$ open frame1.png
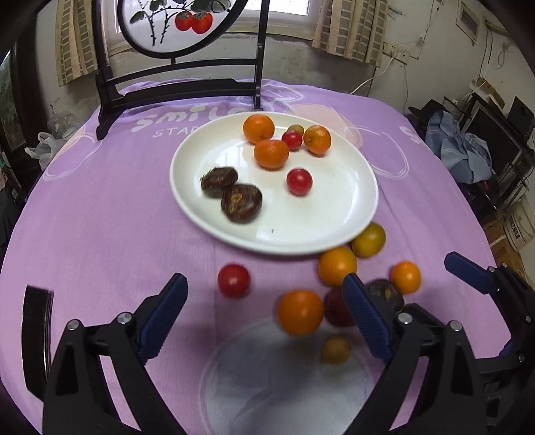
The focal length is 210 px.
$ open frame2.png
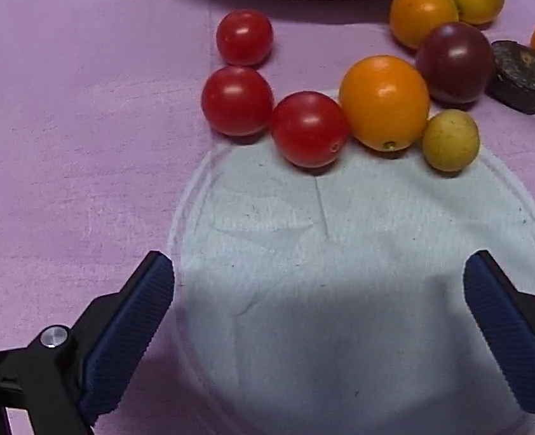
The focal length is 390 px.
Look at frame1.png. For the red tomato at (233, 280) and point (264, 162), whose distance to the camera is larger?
Point (264, 162) sits farther back.

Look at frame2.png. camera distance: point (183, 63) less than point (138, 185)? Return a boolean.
False

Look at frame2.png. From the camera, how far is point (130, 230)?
14.9 centimeters from the camera.

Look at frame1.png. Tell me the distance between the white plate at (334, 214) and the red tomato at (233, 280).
My estimate is 13.8 centimeters.

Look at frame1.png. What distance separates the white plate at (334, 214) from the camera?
22.9 centimeters or so.

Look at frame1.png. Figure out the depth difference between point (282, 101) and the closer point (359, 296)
Point (282, 101) is 30.7 centimeters farther back.

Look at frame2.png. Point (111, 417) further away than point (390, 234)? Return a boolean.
False

